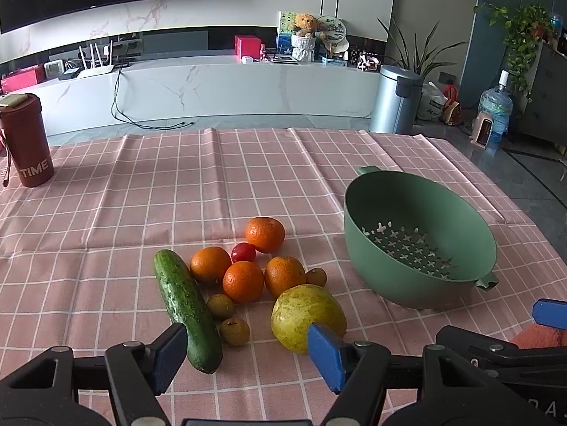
### To pick up the cucumber, how wide is it across? Tell me briefly.
3.5 cm, roughly.

### Checking: how far is the pink checked tablecloth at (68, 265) from my camera right now? Tell me briefly.
The depth is 36.8 cm.

### Which would the camera see as farther away: the cucumber or the cherry tomato? Tell me briefly.
The more distant is the cherry tomato.

### How far is the maroon tumbler from me, looking through this camera? Tell me briefly.
It's 43.8 cm away.

